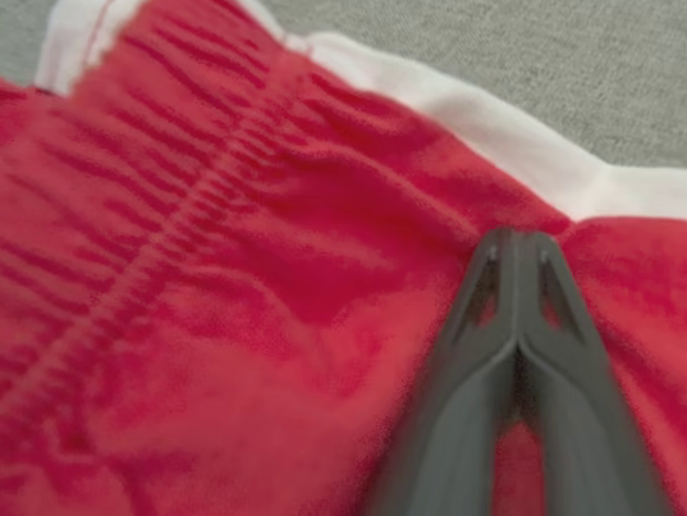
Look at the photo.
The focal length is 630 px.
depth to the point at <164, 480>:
8.9 centimetres
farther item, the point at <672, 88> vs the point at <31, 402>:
the point at <672, 88>
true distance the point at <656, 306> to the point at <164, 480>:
7.0 centimetres
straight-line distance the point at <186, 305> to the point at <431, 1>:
9.6 centimetres
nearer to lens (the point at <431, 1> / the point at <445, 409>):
the point at <445, 409>
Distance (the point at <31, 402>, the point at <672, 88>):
12.5 centimetres
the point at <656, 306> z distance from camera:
8.7 centimetres
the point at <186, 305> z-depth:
10.5 centimetres
